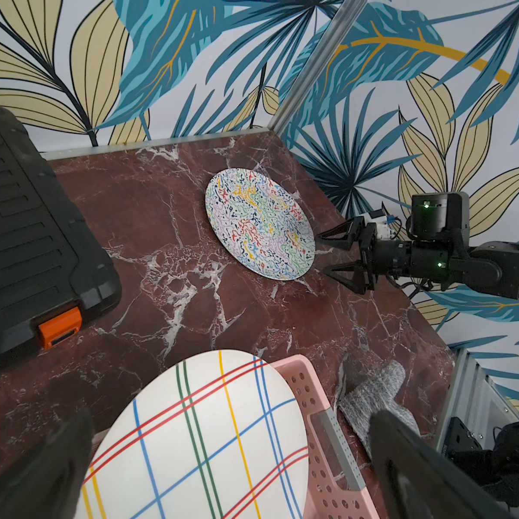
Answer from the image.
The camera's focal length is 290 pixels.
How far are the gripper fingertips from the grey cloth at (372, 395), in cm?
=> approx 42.6 cm
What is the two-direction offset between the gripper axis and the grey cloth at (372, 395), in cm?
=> 21.5 cm to the right / 28.0 cm down
